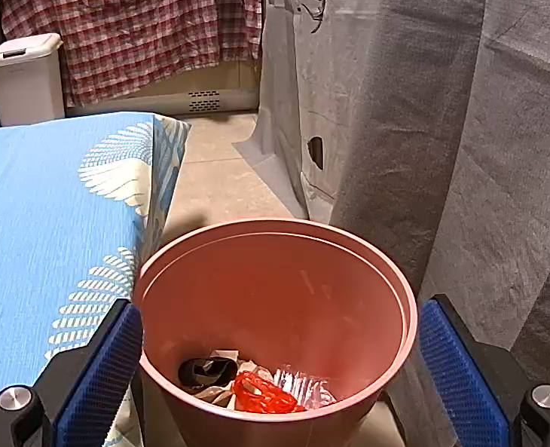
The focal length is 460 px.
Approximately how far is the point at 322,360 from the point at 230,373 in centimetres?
11.1

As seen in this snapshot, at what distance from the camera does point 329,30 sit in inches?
24.02

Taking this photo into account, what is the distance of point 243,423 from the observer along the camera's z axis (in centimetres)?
29.0

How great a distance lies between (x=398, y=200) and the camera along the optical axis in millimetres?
475

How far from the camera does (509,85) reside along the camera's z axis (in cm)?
31.3

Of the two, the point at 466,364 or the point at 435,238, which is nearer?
the point at 466,364

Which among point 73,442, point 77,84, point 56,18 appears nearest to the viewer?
point 73,442

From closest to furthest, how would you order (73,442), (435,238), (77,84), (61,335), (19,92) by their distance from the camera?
(73,442), (61,335), (435,238), (19,92), (77,84)

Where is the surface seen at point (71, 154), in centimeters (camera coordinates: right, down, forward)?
(-26.0, -8.5, 54.9)

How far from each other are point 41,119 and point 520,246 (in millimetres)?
1204

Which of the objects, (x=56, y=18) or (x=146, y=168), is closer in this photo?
(x=146, y=168)

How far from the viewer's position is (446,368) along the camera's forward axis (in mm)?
101

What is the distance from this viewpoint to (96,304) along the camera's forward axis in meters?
0.327

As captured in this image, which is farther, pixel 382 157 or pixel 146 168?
pixel 146 168

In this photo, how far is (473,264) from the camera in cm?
38.5

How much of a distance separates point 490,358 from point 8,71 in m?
1.248

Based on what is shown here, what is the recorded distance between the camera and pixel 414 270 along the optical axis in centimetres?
49.6

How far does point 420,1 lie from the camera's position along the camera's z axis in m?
0.378

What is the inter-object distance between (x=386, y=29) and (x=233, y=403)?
1.371ft

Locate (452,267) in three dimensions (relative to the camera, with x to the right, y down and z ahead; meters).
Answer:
(0.170, 0.044, 0.421)

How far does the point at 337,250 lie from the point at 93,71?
1.103 m

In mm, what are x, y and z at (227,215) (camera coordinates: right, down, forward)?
(-103, -16, 1014)

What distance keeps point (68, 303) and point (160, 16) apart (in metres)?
1.140
